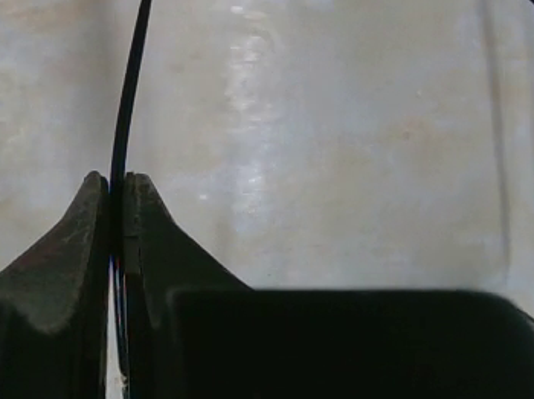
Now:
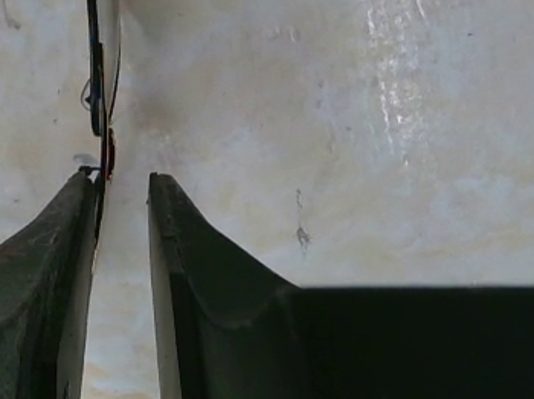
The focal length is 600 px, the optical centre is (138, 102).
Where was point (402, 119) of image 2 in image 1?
hidden
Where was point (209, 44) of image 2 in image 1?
hidden
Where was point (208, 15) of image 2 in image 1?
hidden
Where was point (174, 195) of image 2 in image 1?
on the gripper
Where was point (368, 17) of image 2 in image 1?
hidden
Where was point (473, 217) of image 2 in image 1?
out of view
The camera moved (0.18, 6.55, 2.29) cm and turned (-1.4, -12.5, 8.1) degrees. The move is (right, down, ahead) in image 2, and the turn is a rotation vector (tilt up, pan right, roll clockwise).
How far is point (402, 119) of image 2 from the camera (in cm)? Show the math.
In image 1: hidden, so can't triangulate
Depth by eye ≈ 18.3 cm
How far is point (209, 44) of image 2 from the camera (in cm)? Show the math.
In image 1: hidden, so can't triangulate
Depth by eye ≈ 18.3 cm
